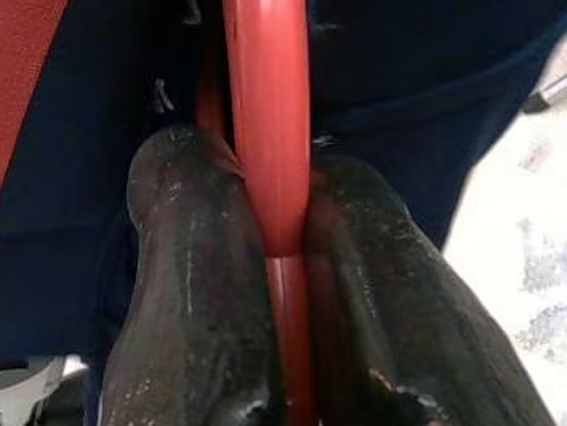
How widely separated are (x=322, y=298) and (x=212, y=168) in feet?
0.07

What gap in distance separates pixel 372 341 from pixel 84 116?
0.252 ft

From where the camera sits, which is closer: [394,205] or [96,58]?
[394,205]

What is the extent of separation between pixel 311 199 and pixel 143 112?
56mm

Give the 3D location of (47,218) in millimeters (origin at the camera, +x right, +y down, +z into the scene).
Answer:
(-54, 1, 143)

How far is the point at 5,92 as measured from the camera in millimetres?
106

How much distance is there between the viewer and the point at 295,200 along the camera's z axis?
80 millimetres

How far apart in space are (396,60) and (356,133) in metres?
0.02

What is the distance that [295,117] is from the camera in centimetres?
7.8

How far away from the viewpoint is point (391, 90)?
0.381 feet

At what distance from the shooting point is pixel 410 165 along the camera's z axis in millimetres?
130

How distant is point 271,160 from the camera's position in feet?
0.26

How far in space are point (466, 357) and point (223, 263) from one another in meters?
0.02

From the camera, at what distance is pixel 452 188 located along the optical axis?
137 millimetres

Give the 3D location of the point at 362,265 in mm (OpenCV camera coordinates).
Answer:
(8, 5, 68)

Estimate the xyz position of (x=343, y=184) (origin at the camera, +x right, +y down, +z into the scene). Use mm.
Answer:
(7, -3, 80)

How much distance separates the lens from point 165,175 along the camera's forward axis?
82mm

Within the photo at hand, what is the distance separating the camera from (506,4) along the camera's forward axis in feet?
0.35

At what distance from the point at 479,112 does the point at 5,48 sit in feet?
0.27
